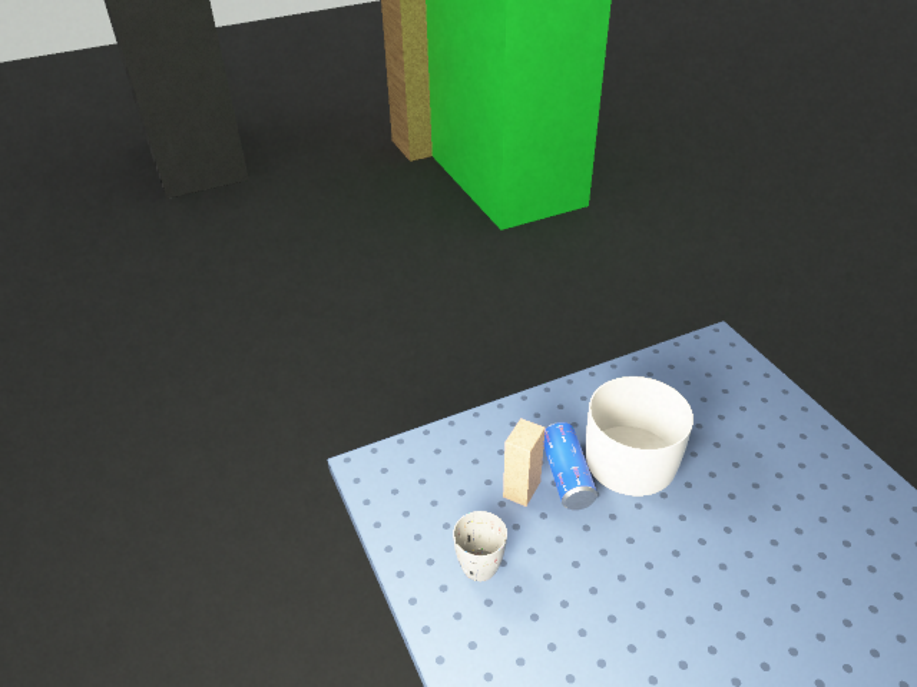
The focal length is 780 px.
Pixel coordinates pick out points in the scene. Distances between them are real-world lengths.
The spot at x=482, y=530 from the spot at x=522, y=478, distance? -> approx. 4 in
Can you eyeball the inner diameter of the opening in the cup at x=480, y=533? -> approx. 3 in
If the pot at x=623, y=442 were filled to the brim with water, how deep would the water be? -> approx. 4 in
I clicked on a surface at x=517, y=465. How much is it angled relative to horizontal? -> approx. 90°
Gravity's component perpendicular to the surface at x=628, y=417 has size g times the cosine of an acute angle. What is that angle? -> approx. 85°
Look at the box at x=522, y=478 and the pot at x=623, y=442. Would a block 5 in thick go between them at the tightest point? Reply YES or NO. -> NO
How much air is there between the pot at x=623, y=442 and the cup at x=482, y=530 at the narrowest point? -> approx. 8 in
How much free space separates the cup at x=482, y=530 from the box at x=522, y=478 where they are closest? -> approx. 3 in
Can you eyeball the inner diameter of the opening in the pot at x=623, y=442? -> approx. 6 in
